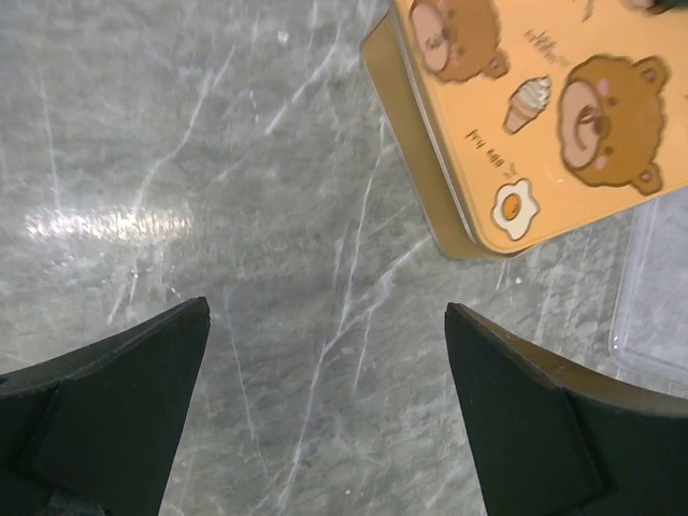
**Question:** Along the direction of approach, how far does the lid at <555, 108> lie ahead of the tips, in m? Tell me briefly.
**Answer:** Depth-wise, along the approach, the lid at <555, 108> lies in front of the fingers by 0.150m.

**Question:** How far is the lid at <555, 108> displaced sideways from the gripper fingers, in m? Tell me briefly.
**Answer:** The side offset from the fingertips to the lid at <555, 108> works out to 0.131m right.

